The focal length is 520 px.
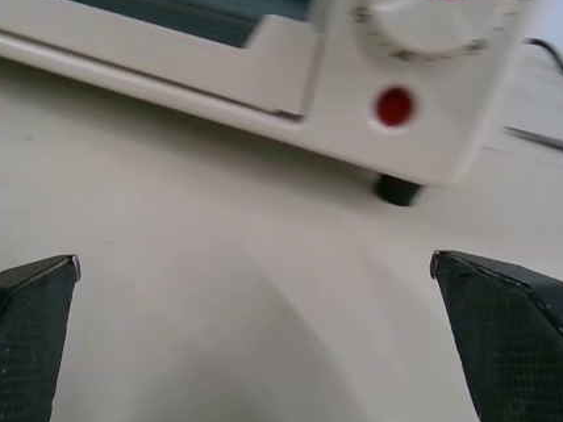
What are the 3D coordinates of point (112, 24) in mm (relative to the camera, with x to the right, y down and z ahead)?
(-61, -67, 186)

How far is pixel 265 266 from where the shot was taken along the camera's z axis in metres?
0.17

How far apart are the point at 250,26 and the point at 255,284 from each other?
100mm

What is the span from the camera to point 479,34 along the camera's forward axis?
0.16 metres

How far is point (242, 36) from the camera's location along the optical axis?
0.19m

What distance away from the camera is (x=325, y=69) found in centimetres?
17.7

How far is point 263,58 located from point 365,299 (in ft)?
0.29

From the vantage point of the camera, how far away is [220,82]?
0.19 metres

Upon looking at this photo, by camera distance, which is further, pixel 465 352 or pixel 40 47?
pixel 40 47

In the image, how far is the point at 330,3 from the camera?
17.1 centimetres

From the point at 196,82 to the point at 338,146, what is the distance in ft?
0.18

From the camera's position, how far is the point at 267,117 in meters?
0.19

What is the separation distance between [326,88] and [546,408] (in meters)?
0.13

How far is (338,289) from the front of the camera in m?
0.17

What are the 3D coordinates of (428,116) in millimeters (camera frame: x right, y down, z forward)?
(47, -30, 175)

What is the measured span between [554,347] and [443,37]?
11.1 cm

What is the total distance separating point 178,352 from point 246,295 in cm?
3.2

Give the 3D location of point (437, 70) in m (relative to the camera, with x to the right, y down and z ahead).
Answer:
(0.048, -0.043, 0.169)

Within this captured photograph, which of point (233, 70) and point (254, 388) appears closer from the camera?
point (254, 388)

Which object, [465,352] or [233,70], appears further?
[233,70]

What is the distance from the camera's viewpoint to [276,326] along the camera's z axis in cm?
14.6
